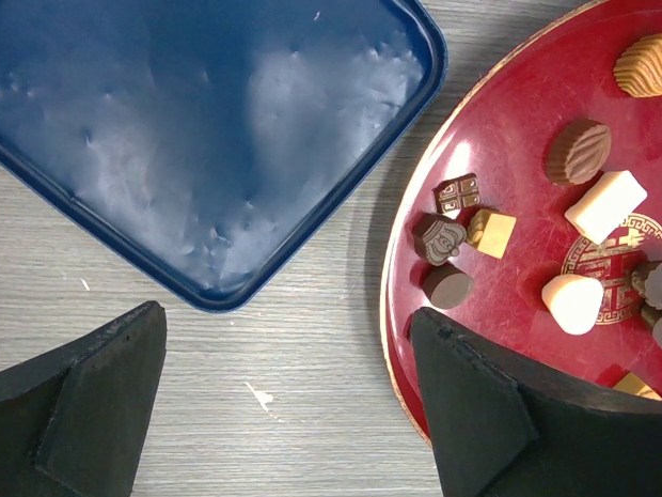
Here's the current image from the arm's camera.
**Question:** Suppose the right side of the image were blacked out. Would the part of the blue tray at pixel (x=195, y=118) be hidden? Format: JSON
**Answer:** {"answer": "no"}

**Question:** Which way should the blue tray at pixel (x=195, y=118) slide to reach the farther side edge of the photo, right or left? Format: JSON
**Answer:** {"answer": "right"}

